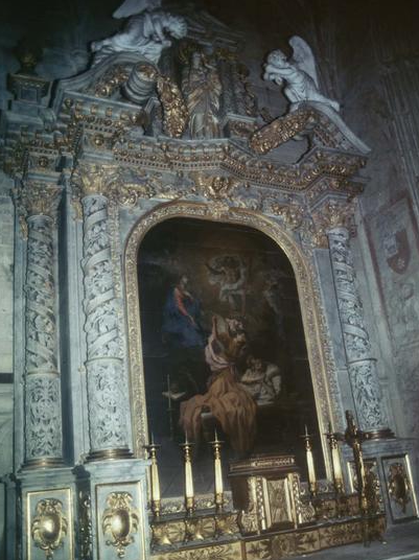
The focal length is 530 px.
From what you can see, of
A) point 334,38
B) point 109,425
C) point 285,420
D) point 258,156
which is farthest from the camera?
point 334,38

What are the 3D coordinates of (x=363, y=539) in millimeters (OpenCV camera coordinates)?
(1697, 2869, 5900)

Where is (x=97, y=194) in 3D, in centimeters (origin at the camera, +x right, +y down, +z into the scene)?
(-132, -101, 631)

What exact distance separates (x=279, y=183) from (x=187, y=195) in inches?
60.4

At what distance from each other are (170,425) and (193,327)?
1.21 m

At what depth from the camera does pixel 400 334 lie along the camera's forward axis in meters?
7.52

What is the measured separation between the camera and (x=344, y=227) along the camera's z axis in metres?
7.79

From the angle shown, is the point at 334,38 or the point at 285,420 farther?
the point at 334,38

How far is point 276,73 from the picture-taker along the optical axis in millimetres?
8427

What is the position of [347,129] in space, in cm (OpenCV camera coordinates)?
(199, -218, 768)

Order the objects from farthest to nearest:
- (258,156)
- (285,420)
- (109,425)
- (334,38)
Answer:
(334,38) > (258,156) > (285,420) > (109,425)

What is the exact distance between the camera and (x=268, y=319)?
7.01 metres

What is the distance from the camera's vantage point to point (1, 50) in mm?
7141

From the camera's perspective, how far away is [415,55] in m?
8.05

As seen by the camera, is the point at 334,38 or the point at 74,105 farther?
the point at 334,38

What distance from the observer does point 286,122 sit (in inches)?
303

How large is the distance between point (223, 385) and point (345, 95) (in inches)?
221

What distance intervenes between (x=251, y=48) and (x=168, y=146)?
10.5ft

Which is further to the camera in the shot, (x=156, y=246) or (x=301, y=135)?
(x=301, y=135)

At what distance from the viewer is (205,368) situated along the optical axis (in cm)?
629

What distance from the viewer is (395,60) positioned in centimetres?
816

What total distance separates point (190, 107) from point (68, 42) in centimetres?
196

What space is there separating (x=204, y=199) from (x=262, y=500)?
3.91 m
